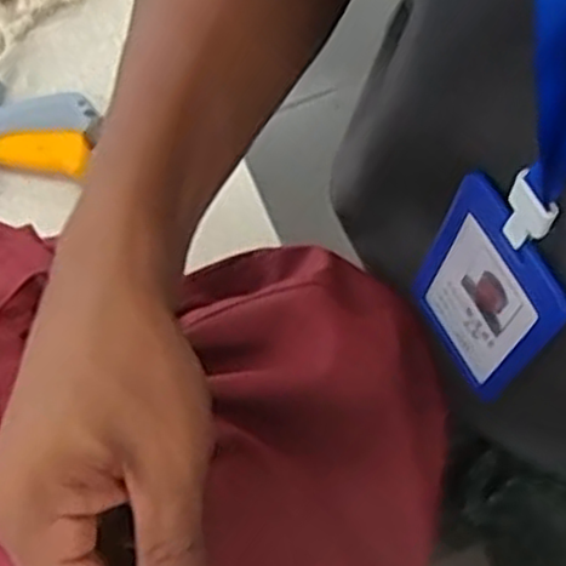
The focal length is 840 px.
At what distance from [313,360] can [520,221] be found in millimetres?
116

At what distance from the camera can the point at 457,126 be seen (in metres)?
0.307

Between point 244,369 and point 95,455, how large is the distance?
0.367 ft

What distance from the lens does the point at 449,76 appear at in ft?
0.941

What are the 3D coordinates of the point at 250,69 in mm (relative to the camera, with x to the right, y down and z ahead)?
(-11, -81, 347)

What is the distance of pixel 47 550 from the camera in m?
0.261

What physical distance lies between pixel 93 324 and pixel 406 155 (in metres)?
0.146

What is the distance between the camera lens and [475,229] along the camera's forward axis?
1.104ft

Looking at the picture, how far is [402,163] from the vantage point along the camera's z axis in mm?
357

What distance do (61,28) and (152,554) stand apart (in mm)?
562

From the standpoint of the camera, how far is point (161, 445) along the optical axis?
0.274 meters

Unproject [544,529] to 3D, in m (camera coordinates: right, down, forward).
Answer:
(0.169, 0.159, 0.516)

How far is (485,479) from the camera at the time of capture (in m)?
0.466

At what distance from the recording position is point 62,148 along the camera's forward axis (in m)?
0.665

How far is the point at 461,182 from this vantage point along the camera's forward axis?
33.2cm

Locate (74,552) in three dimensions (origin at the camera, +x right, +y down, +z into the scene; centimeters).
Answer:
(-6.5, 8.4, 26.6)
